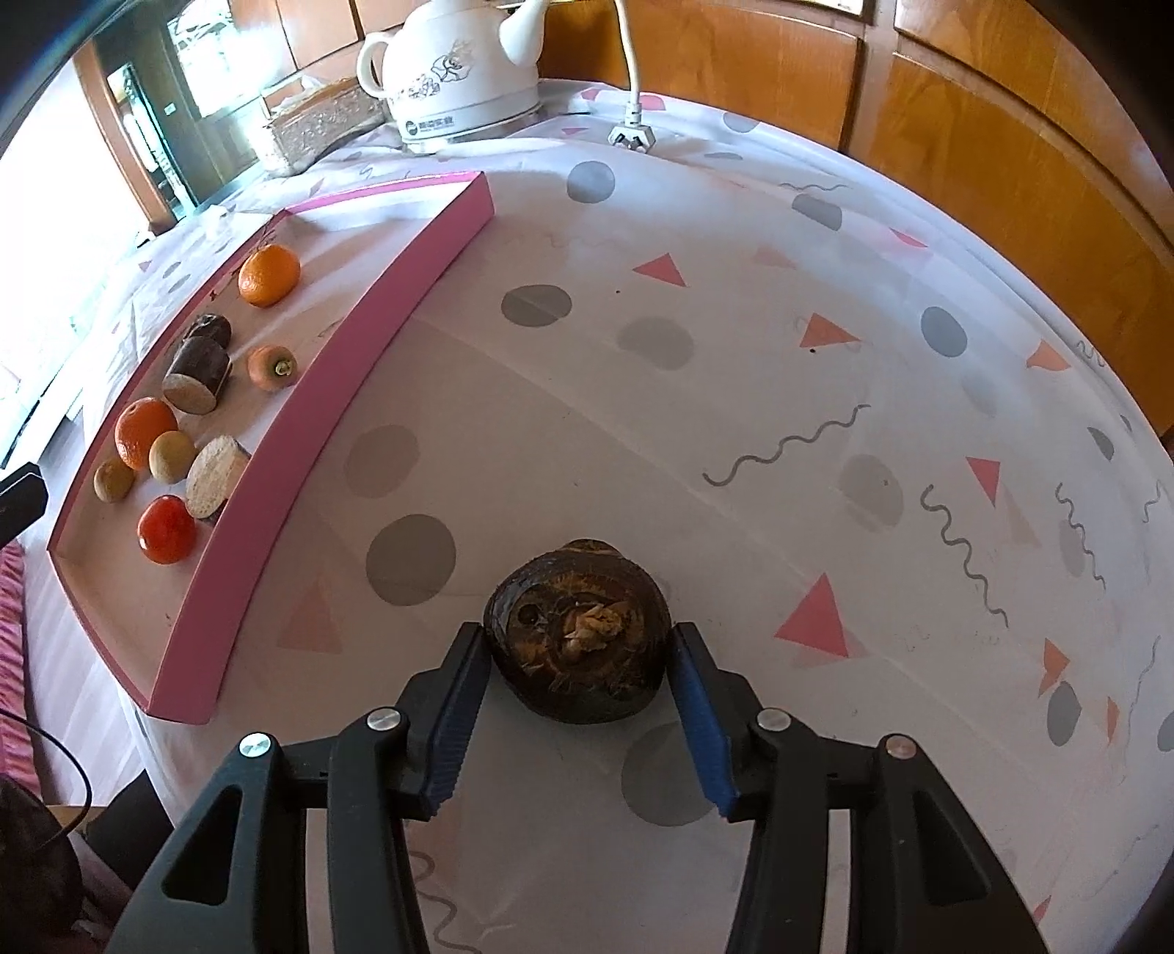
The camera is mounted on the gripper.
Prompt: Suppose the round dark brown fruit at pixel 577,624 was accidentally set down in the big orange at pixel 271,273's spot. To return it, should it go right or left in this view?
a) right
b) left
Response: a

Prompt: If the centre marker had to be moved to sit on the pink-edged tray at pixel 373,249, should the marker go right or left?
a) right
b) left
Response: b

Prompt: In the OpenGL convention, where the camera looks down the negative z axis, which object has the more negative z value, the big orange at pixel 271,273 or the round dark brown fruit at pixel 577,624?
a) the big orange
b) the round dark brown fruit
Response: a

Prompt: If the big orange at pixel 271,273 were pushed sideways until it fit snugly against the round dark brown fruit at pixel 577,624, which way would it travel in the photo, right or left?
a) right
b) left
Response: a

